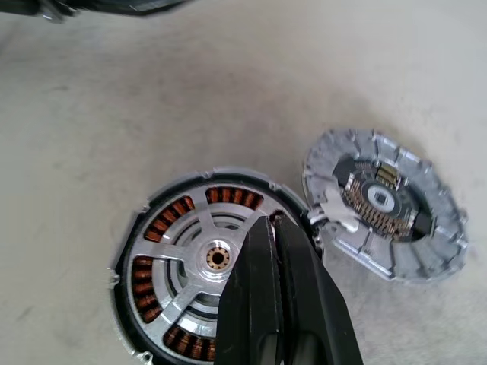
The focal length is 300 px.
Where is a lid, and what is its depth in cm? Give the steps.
Pixel: (381, 204)
Opposite edges: (306, 160), (464, 254)
Size in the image = √((464 - 306)² + (254 - 160)²) = 184 px
Physical size ≈ 8.8 cm
Distance from the camera = focal length · physical size / size in the image = 300 · 8.8 / 184 = 14.3 cm
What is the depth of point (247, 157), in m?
0.19
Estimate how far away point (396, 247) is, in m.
0.14
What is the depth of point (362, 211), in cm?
15.1
